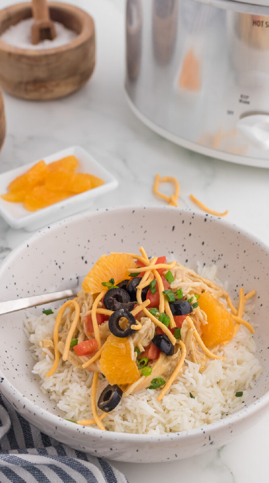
### Distance between the mandarin orange segment at 215,321 and the black olive slice at 117,300 please
(in cm) Just the number.
6.9

### Does the black olive slice at 117,300 surpass 1 centimetre in width?
Yes

### I need the width of the mandarin orange segment at 215,321. (in cm) Just the number.
2.2

